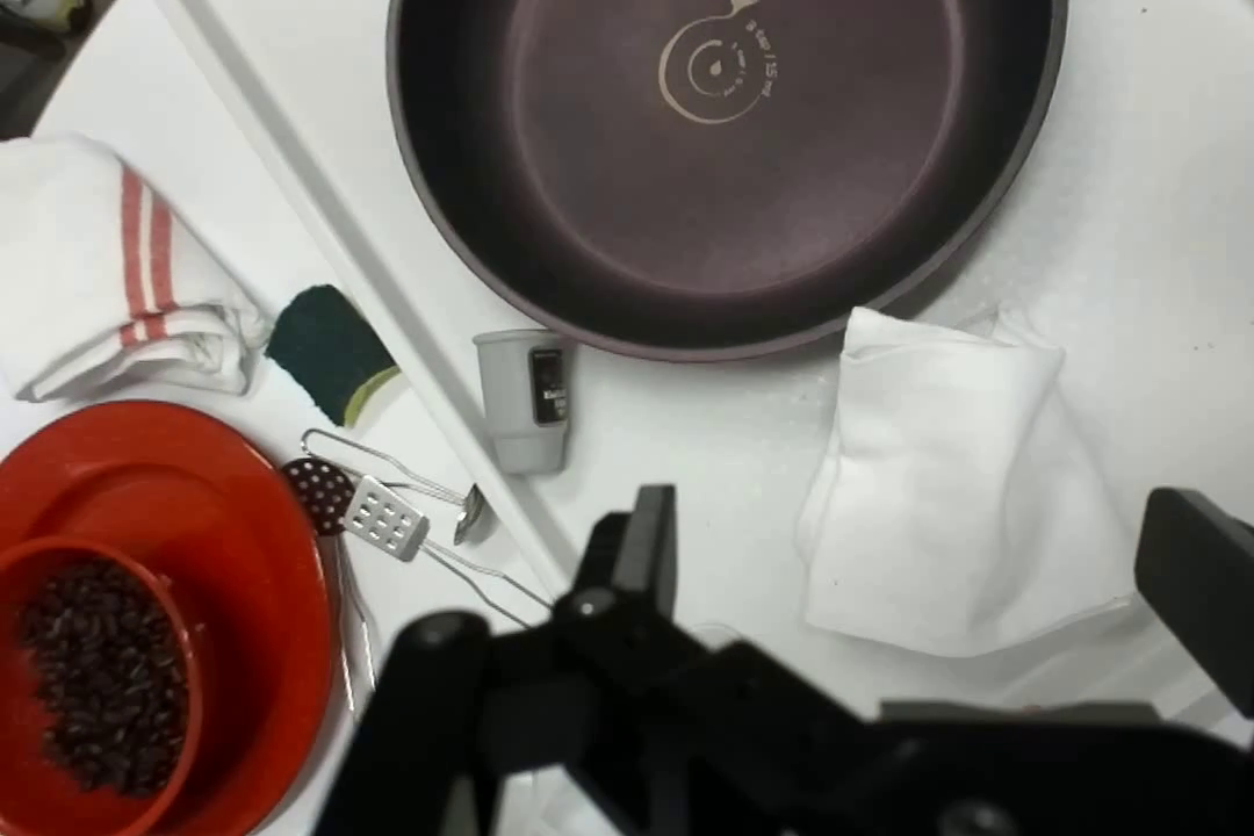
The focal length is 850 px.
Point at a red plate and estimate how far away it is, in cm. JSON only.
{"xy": [231, 523], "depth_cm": 49.2}
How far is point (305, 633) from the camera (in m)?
0.470
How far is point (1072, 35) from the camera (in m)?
0.415
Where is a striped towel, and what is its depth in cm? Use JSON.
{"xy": [106, 280], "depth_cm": 47.9}
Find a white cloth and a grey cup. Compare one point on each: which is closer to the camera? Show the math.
White cloth: pixel (945, 498), depth: about 36.0 cm
Grey cup: pixel (523, 400), depth: about 42.5 cm
Comparison: 36.0 < 42.5
Answer: white cloth
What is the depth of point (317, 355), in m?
0.480
